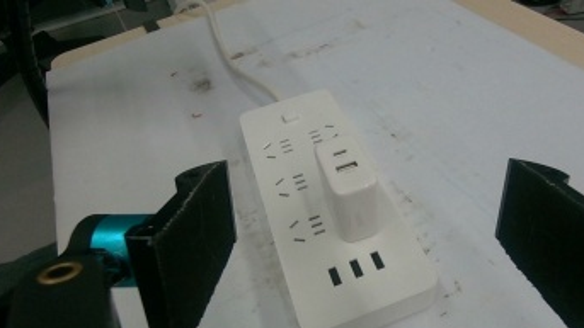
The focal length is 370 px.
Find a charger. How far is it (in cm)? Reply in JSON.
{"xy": [348, 194], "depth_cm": 20.3}
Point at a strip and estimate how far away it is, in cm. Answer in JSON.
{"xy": [334, 221], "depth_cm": 23.7}
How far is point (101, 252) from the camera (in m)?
0.078
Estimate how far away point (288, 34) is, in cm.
47.1
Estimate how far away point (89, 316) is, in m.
0.057
